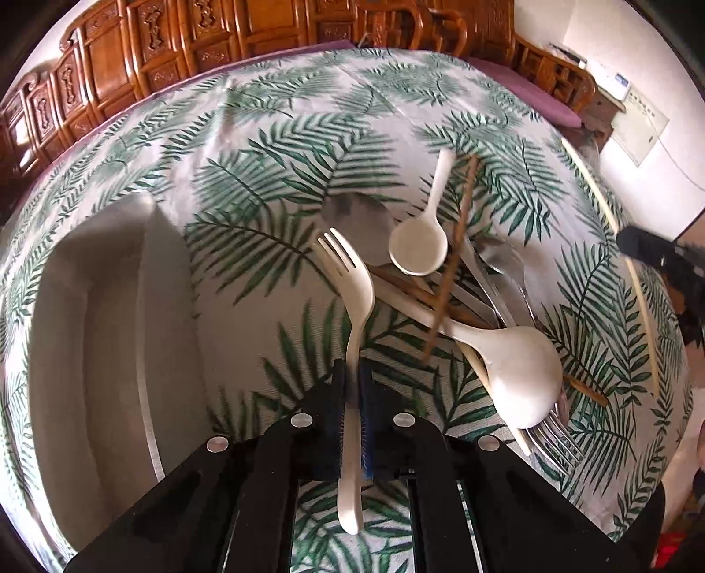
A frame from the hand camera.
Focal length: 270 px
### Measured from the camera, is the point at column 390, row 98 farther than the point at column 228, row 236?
Yes

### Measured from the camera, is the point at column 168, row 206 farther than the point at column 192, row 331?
Yes

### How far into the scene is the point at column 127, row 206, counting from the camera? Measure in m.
0.118

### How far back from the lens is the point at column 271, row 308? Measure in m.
0.147

